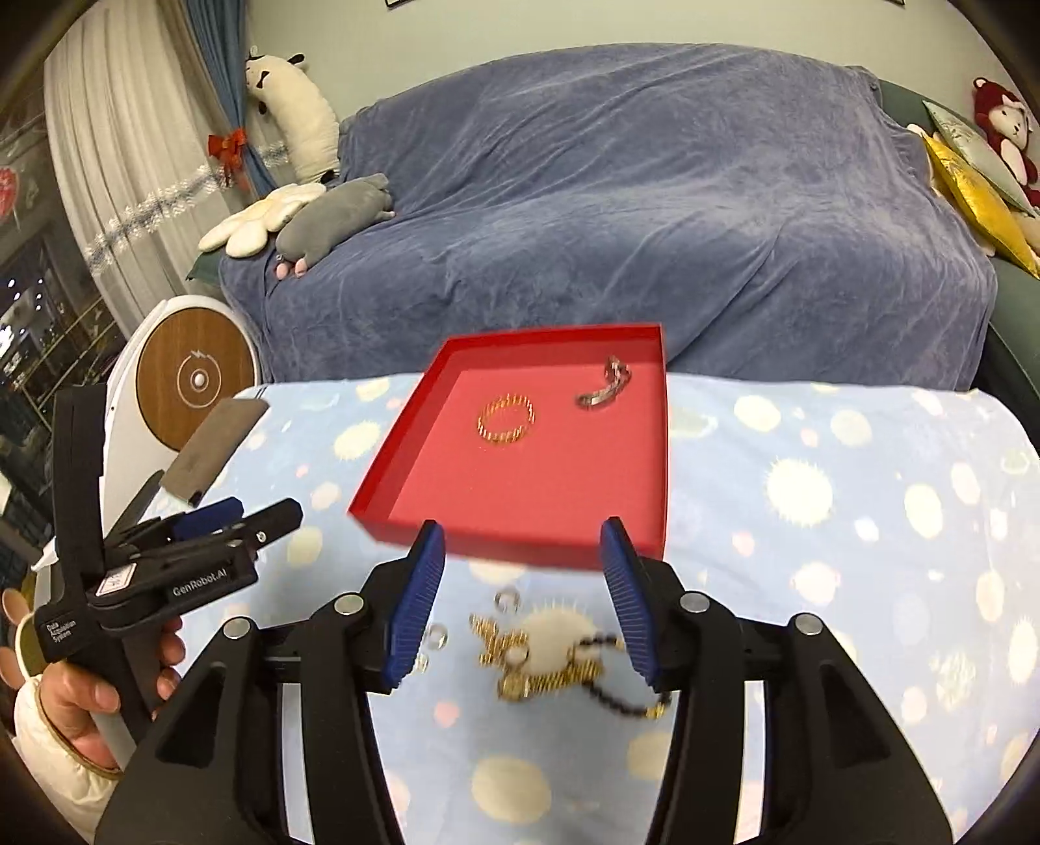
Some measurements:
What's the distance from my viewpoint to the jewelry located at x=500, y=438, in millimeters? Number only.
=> 382
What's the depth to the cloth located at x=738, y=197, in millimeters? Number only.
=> 728
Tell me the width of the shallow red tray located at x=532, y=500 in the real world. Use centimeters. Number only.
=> 25.3
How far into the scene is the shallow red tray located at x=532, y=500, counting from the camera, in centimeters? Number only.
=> 32.6
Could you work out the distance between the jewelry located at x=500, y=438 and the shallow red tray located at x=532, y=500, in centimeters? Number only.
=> 8.0
